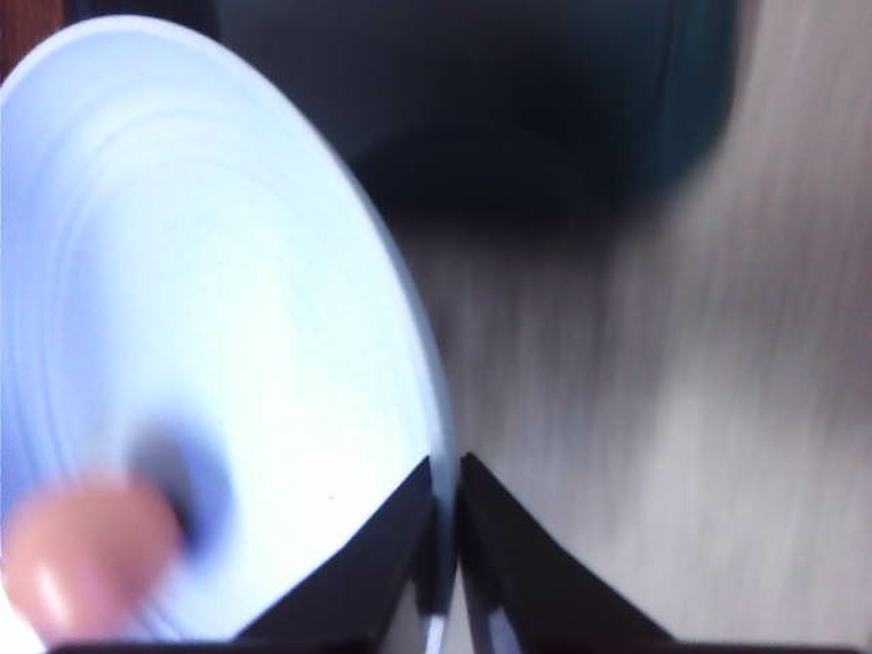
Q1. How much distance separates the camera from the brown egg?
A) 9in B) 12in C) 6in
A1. C

